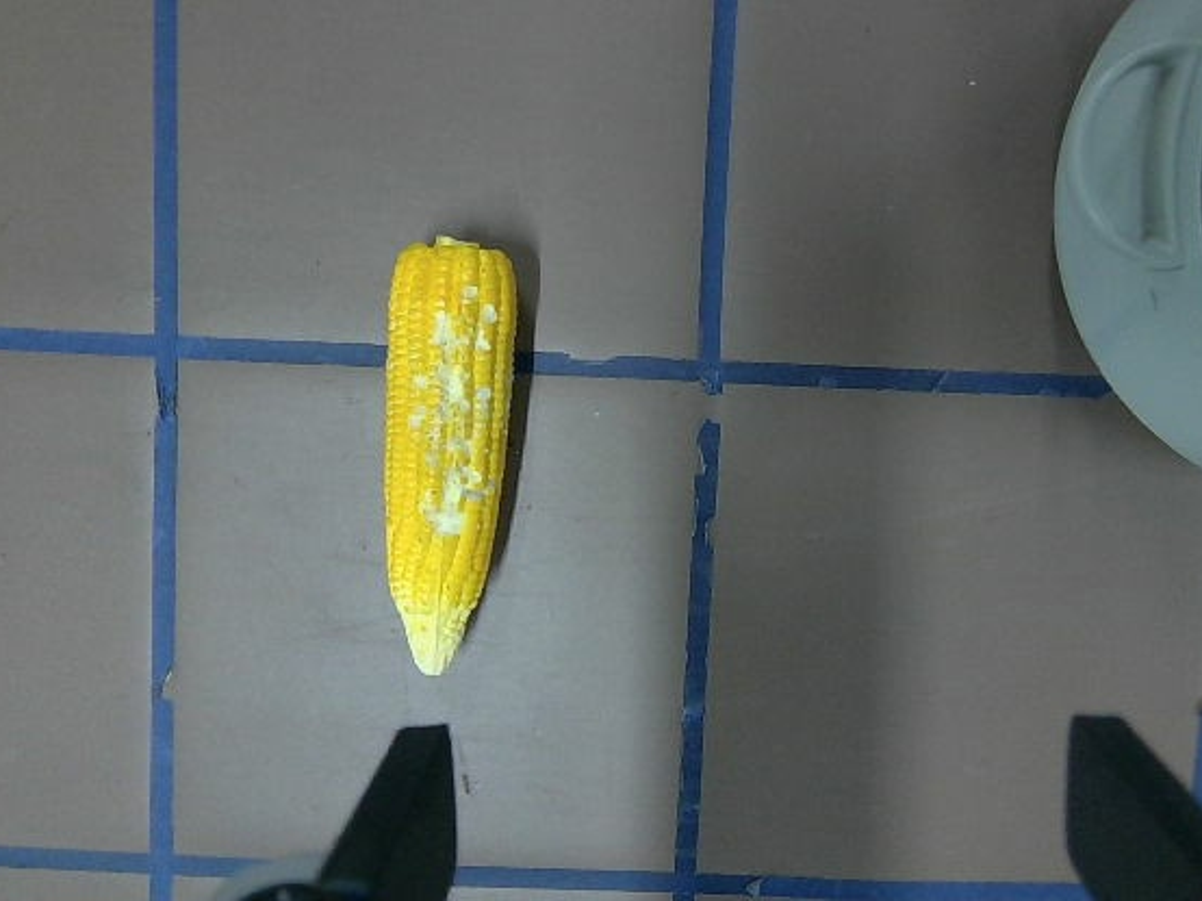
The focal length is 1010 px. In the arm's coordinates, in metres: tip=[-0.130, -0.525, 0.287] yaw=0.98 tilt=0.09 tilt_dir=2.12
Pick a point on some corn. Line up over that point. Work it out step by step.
Corn: pixel (454, 478)
Spot straight below the gripper: (684, 490)
Gap right in the image ≈ -0.092 m
Gap up in the image ≈ 0.014 m
Image right, in the arm's axes = (cos(yaw), sin(yaw)) = (cos(0.98), sin(0.98)) = (0.557, 0.830)
Image up, in the arm's axes = (-sin(yaw), cos(yaw)) = (-0.830, 0.557)
Move = gap right · image right + gap up · image up = -0.092 · (0.557, 0.830) + 0.014 · (-0.830, 0.557) = (-0.063, -0.069) m
Target = tip + move = (-0.130, -0.525) + (-0.063, -0.069) = (-0.193, -0.594) m
Distance to move = √((-0.063)² + (-0.069)²) = 0.093 m
Already lined up (within 0.02 m)? 0.093 ≥ 0.02, so no
